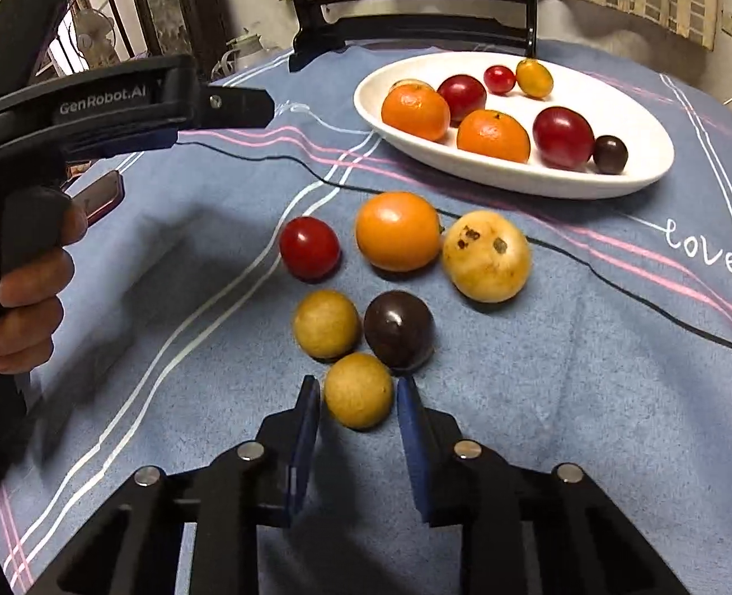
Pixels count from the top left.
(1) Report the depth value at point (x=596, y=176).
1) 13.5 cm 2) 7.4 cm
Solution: 1
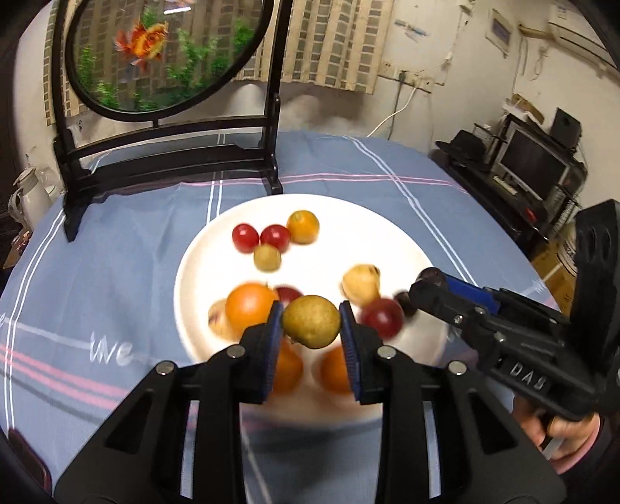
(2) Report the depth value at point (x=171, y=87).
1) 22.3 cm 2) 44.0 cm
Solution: 1
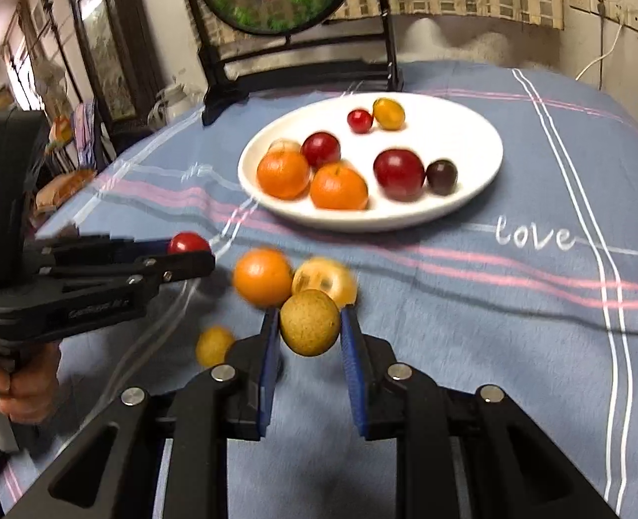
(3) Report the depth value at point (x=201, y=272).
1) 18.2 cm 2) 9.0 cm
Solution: 1
